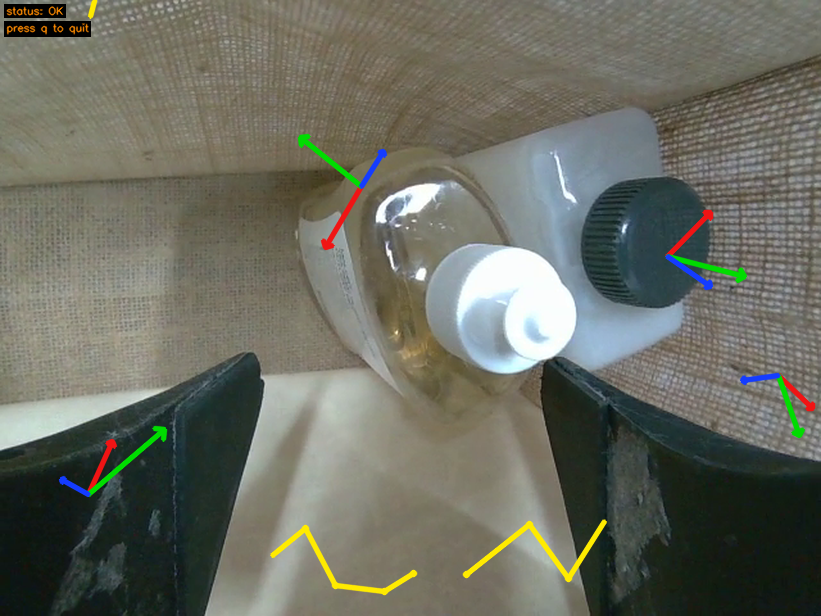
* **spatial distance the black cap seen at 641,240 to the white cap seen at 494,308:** 5.0 cm
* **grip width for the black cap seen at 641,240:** 3.4 cm
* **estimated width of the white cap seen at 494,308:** 3.5 cm
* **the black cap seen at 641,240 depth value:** 13.3 cm
